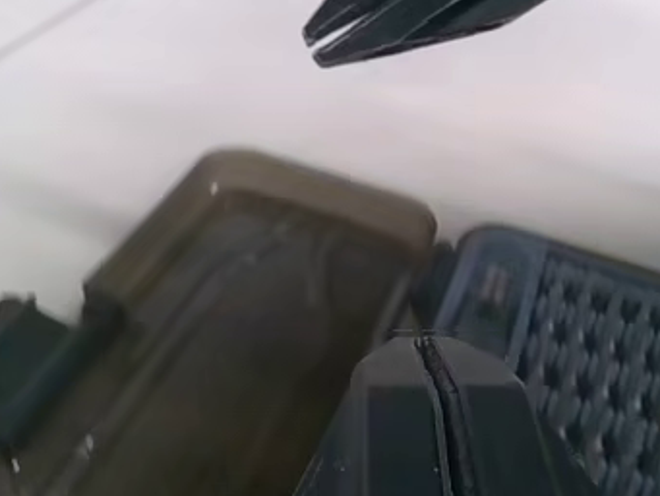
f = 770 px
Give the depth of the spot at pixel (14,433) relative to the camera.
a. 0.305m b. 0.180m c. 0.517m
b
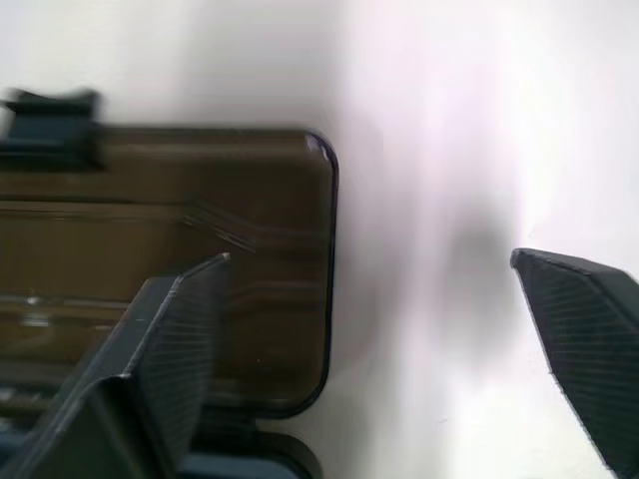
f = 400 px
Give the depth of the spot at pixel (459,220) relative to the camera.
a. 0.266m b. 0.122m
b
